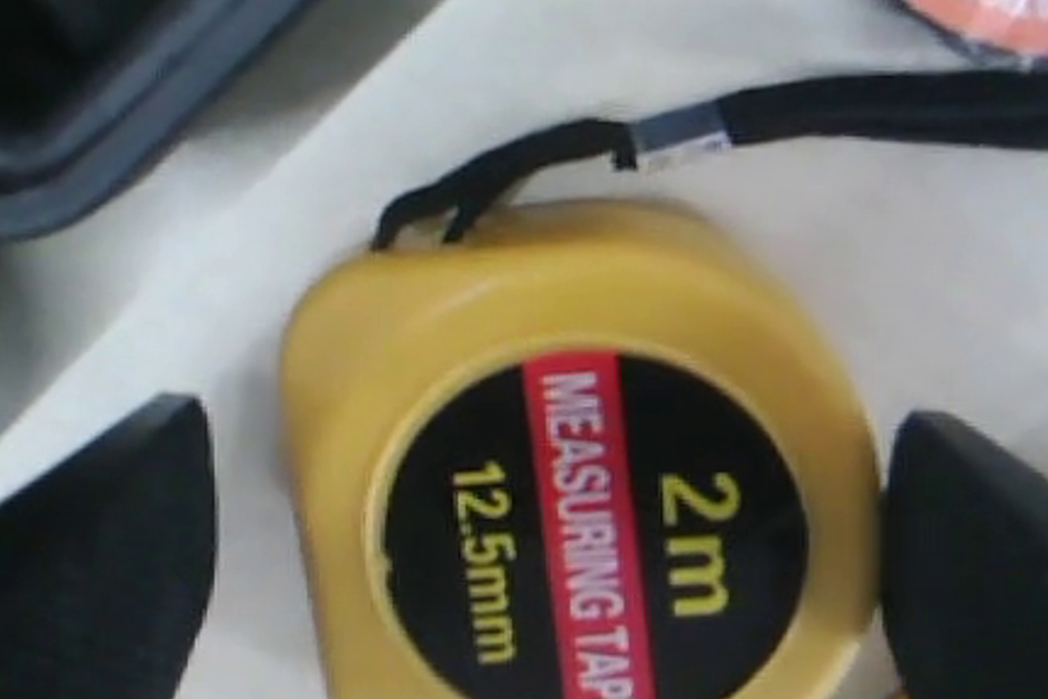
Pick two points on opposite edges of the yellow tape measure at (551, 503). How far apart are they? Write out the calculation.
Real size ≈ 5.5 cm
Edge pixels: (304, 538), (874, 459)
Size in the image = √((874 − 304)² + (538 − 459)²) = 575 px
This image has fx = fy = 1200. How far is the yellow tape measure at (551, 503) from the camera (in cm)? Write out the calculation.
Distance = focal length × real size ÷ size in the image = 1200 × 5.5 ÷ 575 = 11.5 cm
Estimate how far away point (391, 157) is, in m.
0.127
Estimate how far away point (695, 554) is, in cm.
11.5
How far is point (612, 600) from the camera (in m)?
0.116
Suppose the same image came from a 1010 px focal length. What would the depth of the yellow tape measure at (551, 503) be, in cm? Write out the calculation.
Distance = focal length × real size ÷ size in the image = 1010 × 5.5 ÷ 575 = 9.7 cm
